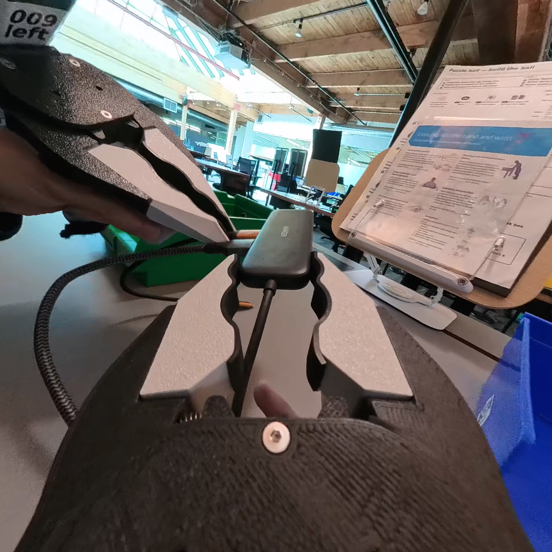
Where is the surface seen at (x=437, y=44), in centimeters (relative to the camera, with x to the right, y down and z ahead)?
(47.8, -68.6, 68.8)

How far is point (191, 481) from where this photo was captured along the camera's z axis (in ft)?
0.142

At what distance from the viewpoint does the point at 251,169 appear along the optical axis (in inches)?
164.27

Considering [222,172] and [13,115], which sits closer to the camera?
[13,115]

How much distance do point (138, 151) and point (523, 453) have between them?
267 mm

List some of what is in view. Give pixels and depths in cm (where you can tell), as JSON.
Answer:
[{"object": "document stand", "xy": [415, 268], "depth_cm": 38.8}, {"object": "braided cable", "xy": [89, 268]}]

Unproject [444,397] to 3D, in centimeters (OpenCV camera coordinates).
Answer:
(4.4, 3.2, 6.1)

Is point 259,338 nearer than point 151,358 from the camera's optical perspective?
No

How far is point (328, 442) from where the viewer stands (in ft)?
0.160

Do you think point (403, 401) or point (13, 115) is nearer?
point (403, 401)

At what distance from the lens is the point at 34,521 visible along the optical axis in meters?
0.042

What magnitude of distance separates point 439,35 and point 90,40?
6592 millimetres

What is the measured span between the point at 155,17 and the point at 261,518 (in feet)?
23.350

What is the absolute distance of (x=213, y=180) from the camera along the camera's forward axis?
462.4 centimetres

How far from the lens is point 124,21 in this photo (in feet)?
14.687

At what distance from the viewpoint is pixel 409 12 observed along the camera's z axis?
336.0 centimetres

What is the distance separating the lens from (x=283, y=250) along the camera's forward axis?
0.141 meters

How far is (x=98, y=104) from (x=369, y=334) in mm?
203
